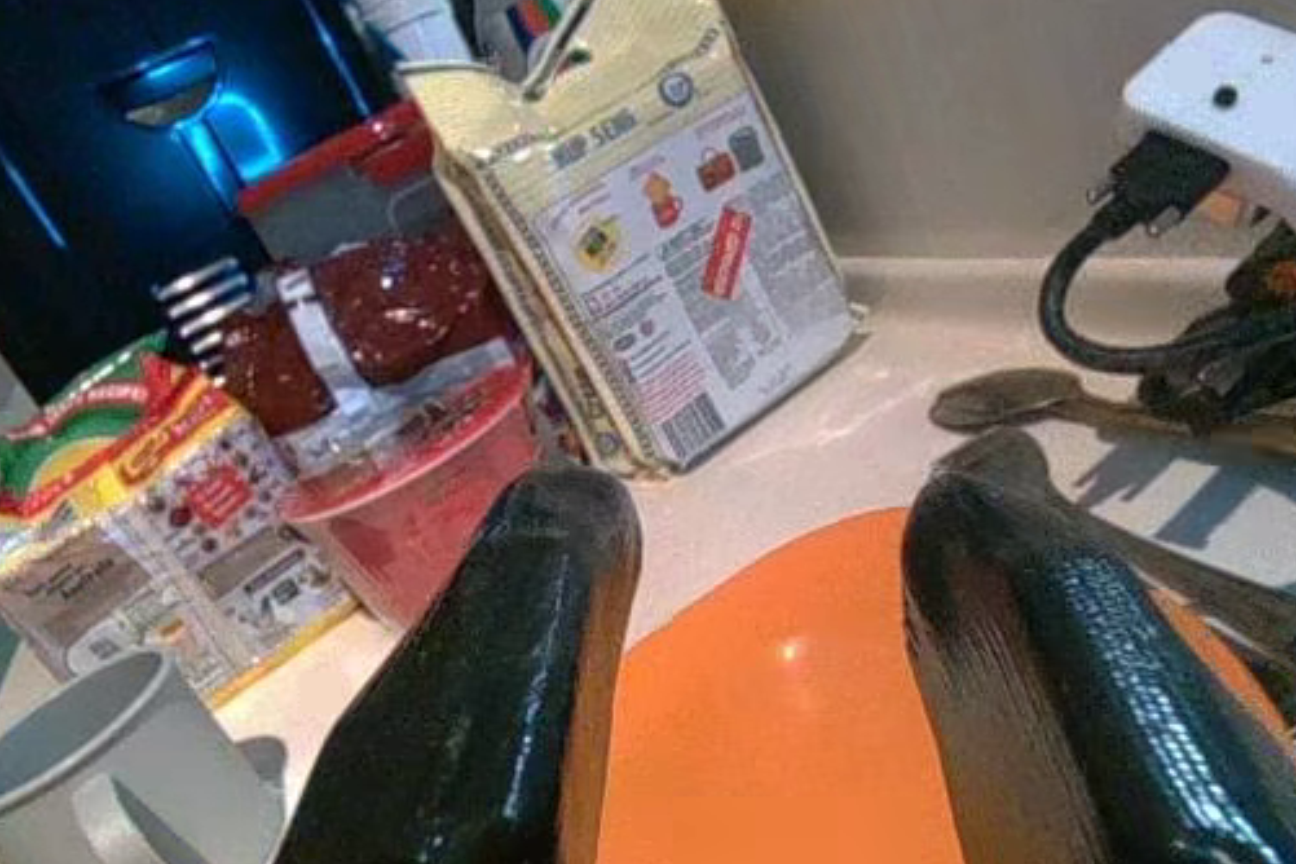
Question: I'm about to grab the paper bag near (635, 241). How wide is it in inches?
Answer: 5.9

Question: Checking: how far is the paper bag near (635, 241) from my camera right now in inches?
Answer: 18.9

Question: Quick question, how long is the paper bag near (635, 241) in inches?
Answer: 8.3

